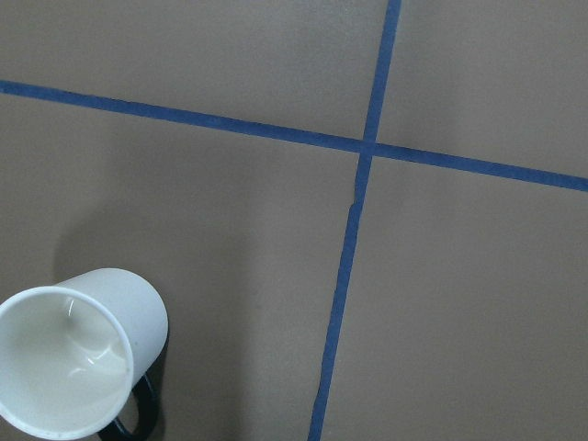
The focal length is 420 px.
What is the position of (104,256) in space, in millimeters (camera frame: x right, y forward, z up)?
(-152, 339, -30)

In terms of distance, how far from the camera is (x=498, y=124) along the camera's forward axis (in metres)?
0.33

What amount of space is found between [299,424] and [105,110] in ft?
0.96

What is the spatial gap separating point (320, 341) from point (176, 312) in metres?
0.12

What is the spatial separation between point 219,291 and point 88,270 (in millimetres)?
106

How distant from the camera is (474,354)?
1.111 feet

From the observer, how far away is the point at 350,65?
324mm

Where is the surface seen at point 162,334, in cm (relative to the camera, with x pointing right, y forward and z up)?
(-10.1, 32.3, -8.8)

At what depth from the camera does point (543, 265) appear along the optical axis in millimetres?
333

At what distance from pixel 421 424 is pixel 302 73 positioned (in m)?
0.29

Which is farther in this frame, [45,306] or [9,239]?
[9,239]

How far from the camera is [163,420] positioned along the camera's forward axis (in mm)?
348

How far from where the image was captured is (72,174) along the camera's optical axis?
333 mm

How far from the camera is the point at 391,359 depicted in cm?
34.0

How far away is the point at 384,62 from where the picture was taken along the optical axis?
12.72 inches

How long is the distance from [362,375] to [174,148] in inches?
9.21

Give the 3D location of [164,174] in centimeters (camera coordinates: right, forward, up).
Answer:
(-10.2, 33.2, 3.5)

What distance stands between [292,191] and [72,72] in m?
0.19

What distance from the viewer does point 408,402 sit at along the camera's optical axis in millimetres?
342
